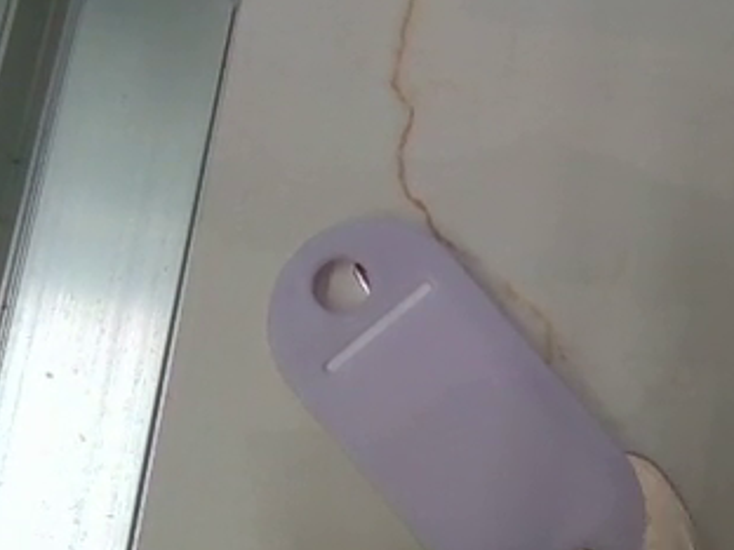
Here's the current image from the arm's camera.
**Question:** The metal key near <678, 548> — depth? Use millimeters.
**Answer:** 97 millimeters

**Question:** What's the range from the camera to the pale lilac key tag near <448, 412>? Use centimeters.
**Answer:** 10.1 centimeters

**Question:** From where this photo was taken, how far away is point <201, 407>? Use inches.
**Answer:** 4.0 inches

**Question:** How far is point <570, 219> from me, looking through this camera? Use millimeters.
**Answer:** 106 millimeters

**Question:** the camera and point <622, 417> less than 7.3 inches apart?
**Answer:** yes

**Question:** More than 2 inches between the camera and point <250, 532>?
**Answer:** yes

